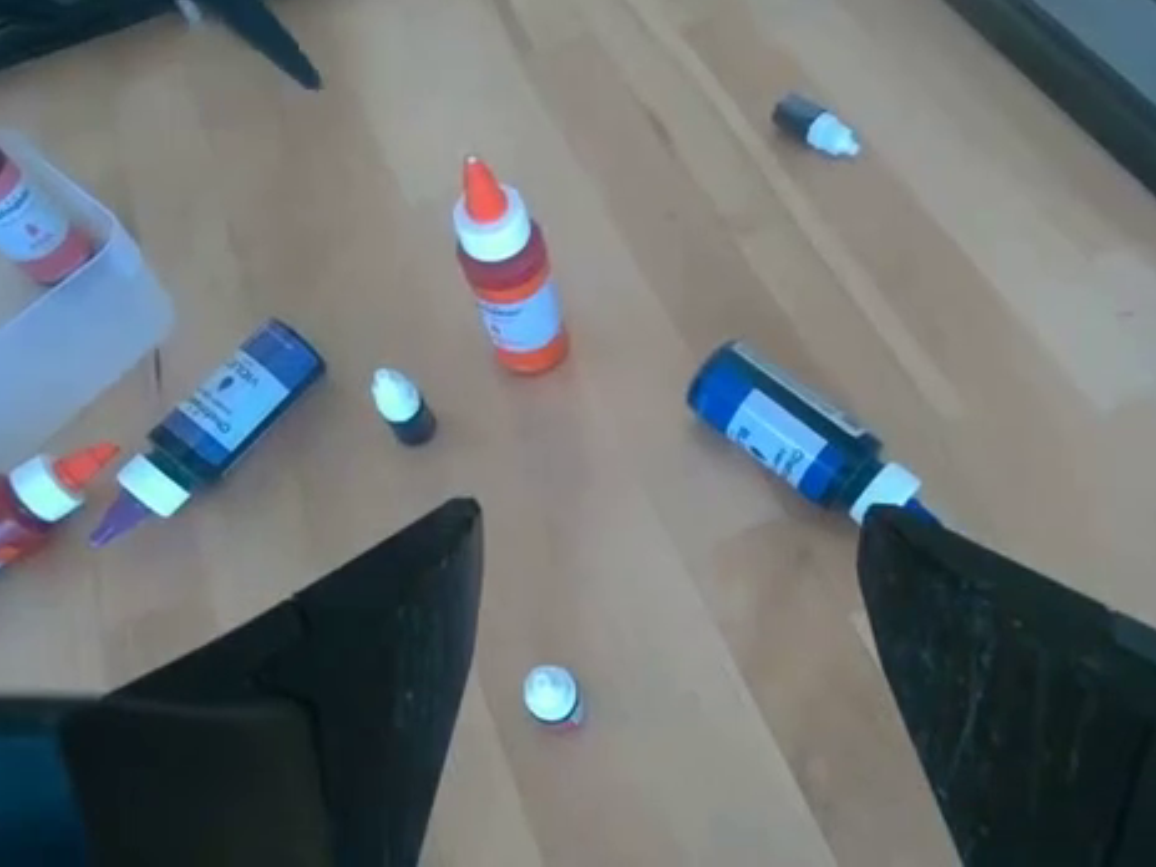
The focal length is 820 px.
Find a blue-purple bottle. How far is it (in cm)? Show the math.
Location: (240, 402)
Endpoints: (97, 544), (303, 338)
Apparent size = sqrt((303 - 97)^2 + (544 - 338)^2) = 291 px
Physical size: about 12.4 cm
Distance = focal length * physical size / apparent size = 820 * 12.4 / 291 = 34.9 cm
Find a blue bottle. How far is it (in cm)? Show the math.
Location: (756, 404)
Endpoints: (788, 481), (840, 411)
Apparent size = sqrt((840 - 788)^2 + (481 - 411)^2) = 87 px
Physical size: about 3.4 cm
Distance = focal length * physical size / apparent size = 820 * 3.4 / 87 = 32.0 cm
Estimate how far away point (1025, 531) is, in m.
0.320
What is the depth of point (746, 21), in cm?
47.9
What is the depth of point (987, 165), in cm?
40.9
